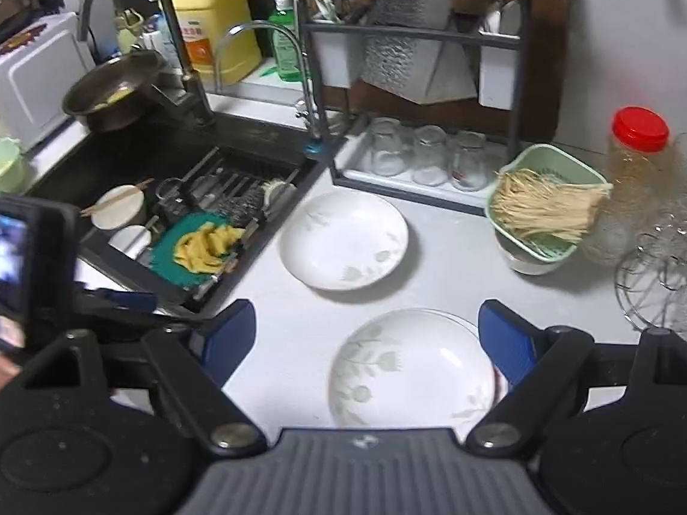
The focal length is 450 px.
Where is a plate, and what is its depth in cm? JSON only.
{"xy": [345, 239], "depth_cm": 66.6}
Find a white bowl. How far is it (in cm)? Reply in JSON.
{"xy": [127, 209], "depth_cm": 98.1}
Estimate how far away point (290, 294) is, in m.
0.605
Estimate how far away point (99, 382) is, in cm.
6.5
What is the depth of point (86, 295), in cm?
25.0
